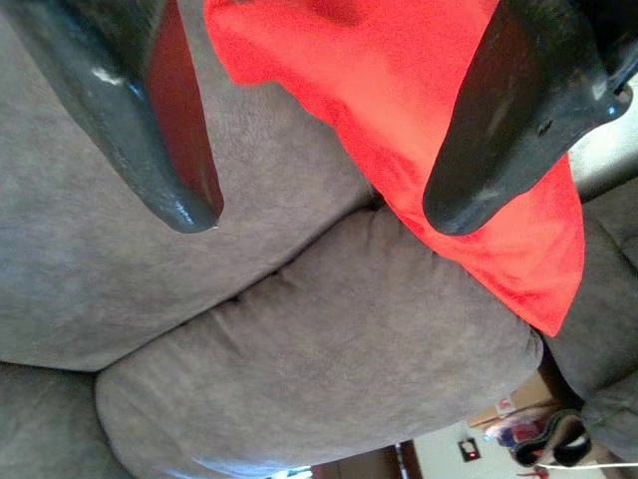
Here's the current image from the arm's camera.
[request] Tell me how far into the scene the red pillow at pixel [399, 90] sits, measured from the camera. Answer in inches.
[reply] Around 7.3 inches.
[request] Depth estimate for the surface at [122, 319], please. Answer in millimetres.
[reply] Around 430 millimetres.
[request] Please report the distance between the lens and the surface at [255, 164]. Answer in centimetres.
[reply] Around 31.5 centimetres.
